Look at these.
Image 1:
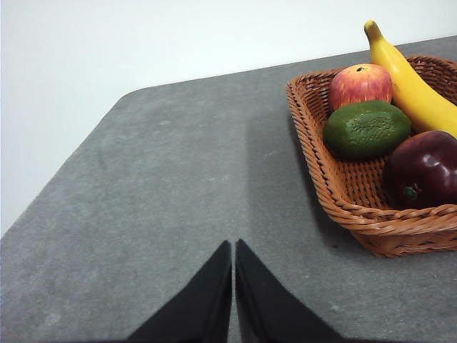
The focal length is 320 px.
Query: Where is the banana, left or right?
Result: right
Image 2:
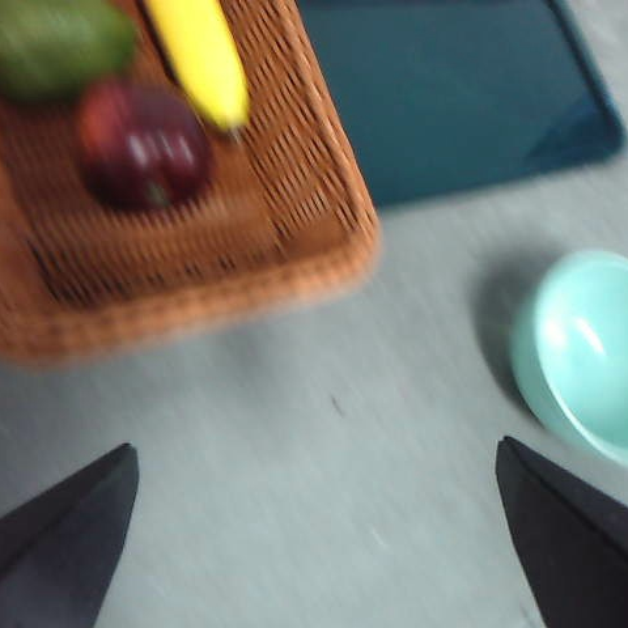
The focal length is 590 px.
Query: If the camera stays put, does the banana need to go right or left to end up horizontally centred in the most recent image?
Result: right
